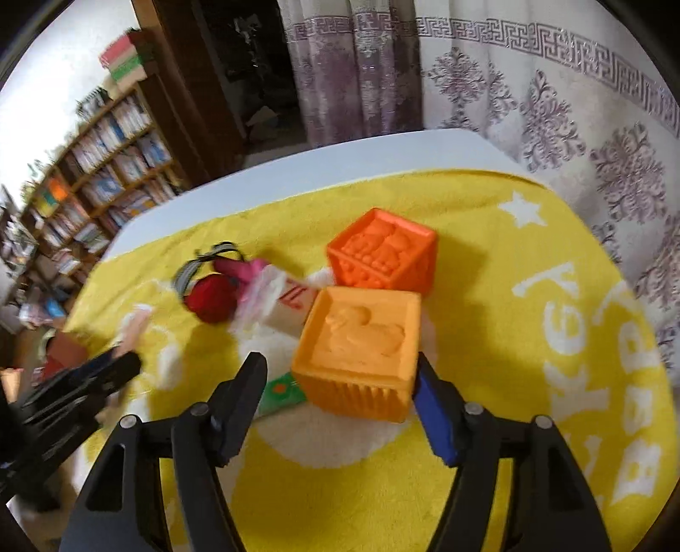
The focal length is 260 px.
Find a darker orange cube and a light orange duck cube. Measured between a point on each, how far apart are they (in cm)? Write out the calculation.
Darker orange cube: at (383, 251), depth ≈ 15.3 cm
Light orange duck cube: at (361, 340), depth ≈ 11.7 cm
Gap in the image plane ≈ 4.9 cm
Depth gap = 15.3 - 11.7 = 3.6 cm
Distance = √(gap in the image plane² + depth gap²) = √(4.9² + 3.6²) = 6.1 cm
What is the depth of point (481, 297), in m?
0.170
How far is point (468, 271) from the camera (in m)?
0.186
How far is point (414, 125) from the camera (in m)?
0.517
